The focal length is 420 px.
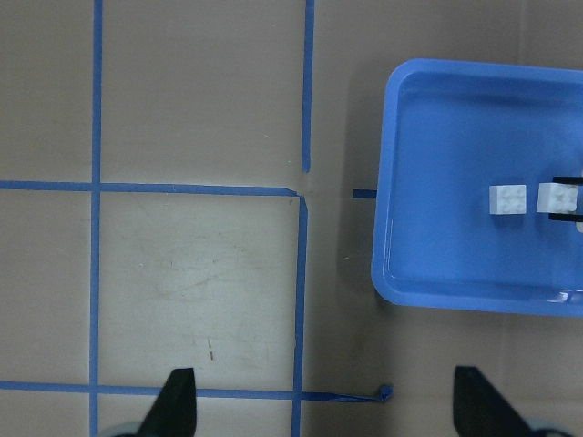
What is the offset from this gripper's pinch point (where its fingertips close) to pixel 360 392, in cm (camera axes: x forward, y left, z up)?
(33.6, -6.6, -14.6)

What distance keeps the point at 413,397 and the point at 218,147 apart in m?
0.370

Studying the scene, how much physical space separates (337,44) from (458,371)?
41.7 centimetres

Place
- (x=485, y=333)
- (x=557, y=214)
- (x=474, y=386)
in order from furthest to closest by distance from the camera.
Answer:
1. (x=485, y=333)
2. (x=557, y=214)
3. (x=474, y=386)

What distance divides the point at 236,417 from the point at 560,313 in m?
0.384

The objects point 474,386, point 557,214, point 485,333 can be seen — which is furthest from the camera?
point 485,333

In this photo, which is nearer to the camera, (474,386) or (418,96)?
(474,386)

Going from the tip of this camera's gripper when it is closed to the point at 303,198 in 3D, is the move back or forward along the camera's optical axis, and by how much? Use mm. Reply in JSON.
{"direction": "forward", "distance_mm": 325}

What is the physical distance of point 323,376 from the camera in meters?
0.496

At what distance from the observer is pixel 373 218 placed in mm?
485

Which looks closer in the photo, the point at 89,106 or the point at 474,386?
the point at 474,386

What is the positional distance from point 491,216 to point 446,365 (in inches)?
7.14

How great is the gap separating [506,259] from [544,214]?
68 millimetres

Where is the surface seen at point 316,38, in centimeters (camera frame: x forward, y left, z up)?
(47.6, -2.6, 20.5)

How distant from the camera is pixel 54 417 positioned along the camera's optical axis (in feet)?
1.643

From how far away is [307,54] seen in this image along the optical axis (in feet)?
1.566

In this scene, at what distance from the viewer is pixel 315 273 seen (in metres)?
0.490

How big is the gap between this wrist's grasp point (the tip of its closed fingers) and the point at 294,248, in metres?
0.330

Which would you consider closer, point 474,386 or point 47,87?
point 474,386

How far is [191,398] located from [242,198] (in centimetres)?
35.9

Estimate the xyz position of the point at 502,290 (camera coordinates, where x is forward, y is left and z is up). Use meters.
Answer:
(0.477, -0.236, -0.080)

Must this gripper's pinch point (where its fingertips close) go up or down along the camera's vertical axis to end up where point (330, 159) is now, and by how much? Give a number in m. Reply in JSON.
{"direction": "up", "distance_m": 0.127}

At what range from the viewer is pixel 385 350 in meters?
0.494

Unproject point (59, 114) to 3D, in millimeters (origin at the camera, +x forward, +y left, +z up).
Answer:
(484, 268, 122)

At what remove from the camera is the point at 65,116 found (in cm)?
48.4

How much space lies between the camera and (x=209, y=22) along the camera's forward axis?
1.564 feet

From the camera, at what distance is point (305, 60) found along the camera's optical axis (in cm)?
47.8
